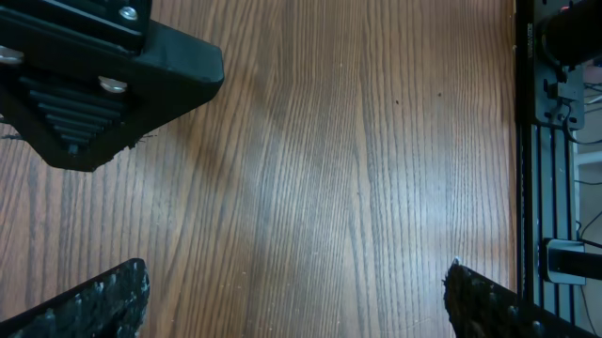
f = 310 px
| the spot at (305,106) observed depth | 0.310 m |
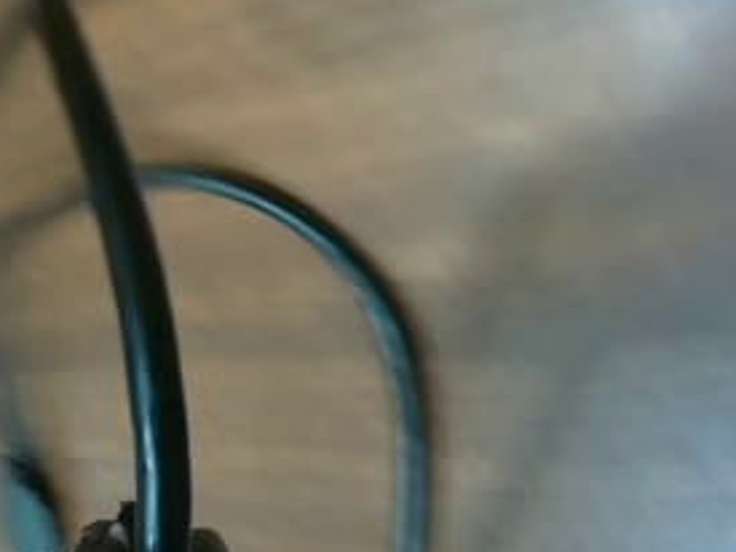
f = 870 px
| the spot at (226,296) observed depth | 0.186 m |
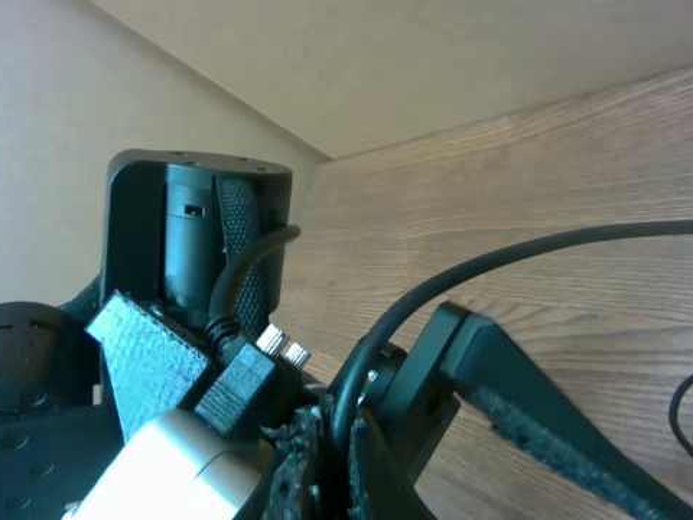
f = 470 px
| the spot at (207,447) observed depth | 0.076 m |
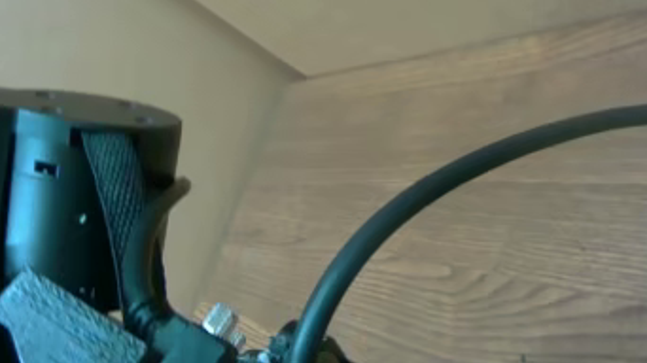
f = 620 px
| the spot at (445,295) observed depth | 0.579 m |
